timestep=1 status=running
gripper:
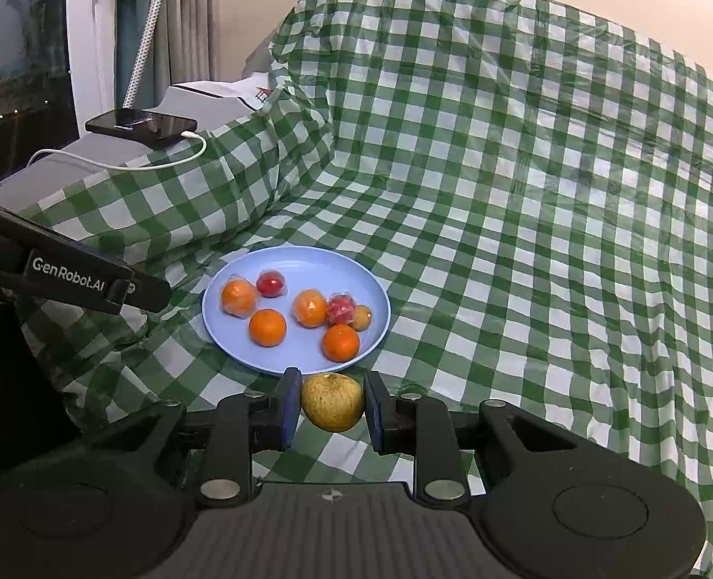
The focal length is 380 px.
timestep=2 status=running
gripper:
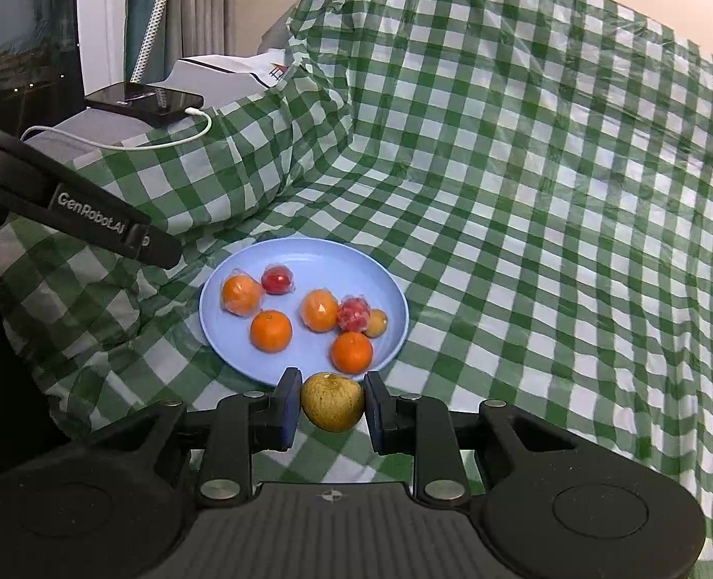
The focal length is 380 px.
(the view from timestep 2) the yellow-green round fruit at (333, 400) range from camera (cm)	12.8
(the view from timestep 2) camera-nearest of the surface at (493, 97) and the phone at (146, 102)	phone at (146, 102)
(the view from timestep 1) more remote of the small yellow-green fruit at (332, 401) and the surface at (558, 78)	surface at (558, 78)
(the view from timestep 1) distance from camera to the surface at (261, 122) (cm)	52.9
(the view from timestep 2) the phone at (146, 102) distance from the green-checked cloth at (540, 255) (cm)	56.0
